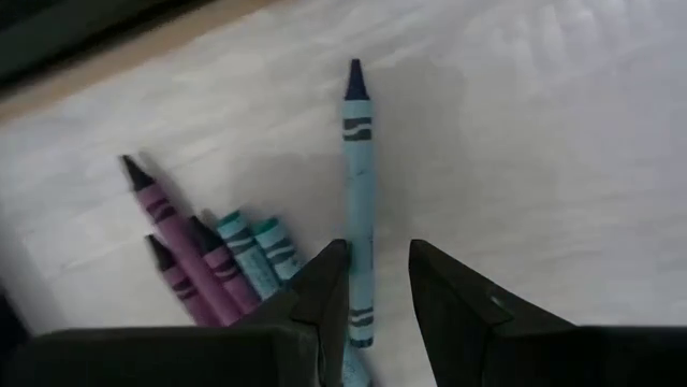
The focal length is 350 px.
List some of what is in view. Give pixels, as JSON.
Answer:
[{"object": "blue crayon", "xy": [356, 183]}]

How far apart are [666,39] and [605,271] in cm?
6.8

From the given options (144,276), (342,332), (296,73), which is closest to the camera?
(342,332)

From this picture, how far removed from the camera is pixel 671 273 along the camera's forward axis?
10.5cm

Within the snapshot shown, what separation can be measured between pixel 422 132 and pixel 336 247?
4.4 centimetres

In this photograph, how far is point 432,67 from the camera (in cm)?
10.3

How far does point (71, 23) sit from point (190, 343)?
0.368 ft

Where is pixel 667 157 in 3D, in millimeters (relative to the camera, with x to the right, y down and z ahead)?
(91, -11, 98)

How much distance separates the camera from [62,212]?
130 mm

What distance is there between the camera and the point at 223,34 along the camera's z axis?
10.9 centimetres

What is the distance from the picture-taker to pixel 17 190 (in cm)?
12.9

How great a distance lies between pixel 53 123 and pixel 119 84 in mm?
30

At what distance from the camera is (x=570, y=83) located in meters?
0.098

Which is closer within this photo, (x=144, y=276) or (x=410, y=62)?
(x=410, y=62)

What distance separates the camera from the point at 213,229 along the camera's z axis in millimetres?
123

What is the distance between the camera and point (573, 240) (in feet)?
0.352

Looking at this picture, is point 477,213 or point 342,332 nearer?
point 342,332

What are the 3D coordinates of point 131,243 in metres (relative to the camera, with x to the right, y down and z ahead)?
(-0.081, 0.017, 0.130)
